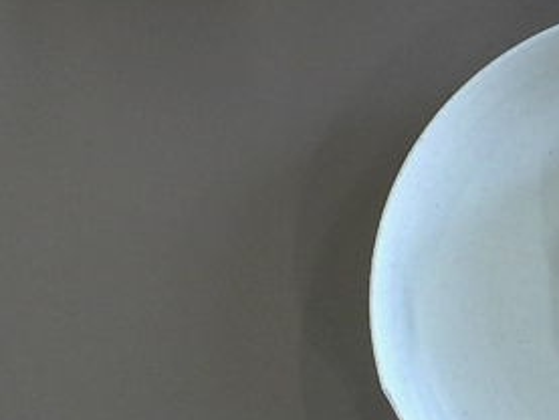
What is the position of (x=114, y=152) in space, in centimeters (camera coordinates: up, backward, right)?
(2.1, -33.4, -6.0)

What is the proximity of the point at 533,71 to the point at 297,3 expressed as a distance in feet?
0.274

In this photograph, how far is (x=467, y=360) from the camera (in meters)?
0.321

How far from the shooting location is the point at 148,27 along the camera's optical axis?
33.6 cm

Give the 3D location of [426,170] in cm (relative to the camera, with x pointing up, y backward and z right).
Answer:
(1.3, -31.6, 4.8)

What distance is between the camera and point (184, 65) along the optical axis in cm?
33.5

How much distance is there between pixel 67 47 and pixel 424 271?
0.149 m

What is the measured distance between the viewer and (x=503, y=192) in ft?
1.071

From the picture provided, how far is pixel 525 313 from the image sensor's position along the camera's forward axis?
32.4 centimetres

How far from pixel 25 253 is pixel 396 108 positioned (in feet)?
0.467

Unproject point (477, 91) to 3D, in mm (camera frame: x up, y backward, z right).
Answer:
(39, -318, 65)

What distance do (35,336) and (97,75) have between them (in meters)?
0.097

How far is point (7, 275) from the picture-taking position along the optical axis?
1.092 feet

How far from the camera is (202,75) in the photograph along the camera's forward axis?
0.335 meters

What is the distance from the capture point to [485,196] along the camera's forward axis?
32.6 cm

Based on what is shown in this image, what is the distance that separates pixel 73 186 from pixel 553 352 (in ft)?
0.568

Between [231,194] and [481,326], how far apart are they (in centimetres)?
9.5

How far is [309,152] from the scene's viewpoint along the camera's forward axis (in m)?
0.334
